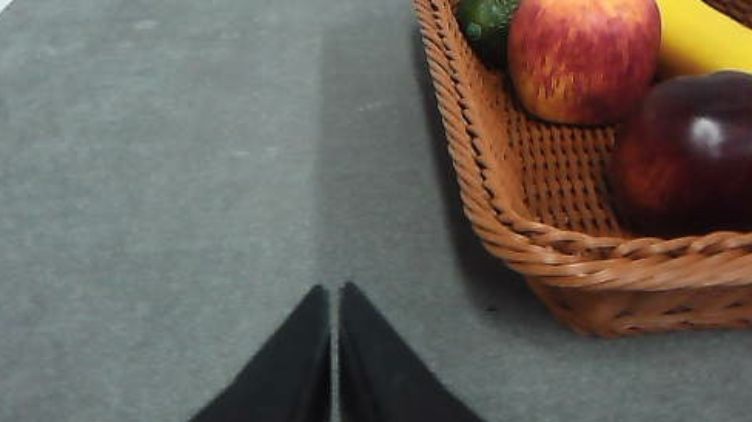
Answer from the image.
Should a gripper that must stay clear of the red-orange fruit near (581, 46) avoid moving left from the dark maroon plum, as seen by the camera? Yes
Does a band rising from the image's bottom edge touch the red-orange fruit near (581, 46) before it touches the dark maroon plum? No
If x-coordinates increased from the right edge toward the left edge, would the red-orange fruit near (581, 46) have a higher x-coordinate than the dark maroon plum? Yes
